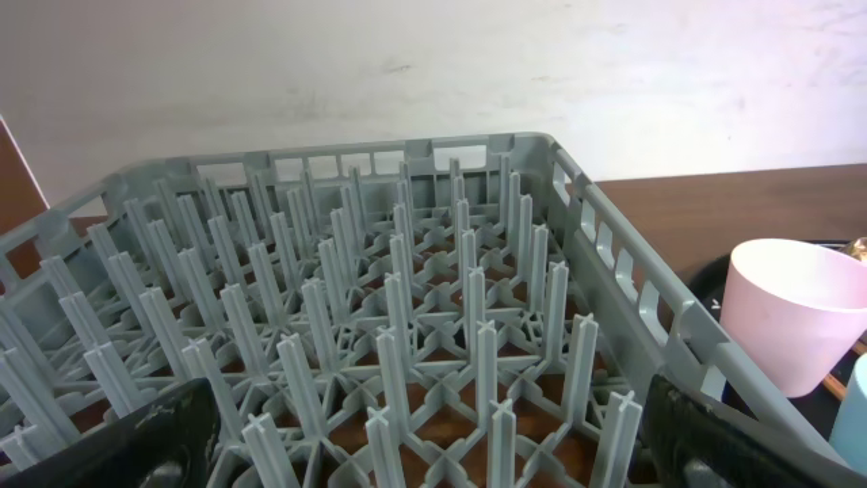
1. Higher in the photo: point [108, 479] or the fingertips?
the fingertips
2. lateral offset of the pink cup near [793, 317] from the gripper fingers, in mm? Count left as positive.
-202
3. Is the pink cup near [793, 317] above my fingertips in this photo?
yes
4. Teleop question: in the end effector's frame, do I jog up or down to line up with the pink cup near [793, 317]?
down
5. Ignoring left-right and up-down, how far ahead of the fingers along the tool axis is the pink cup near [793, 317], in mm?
132
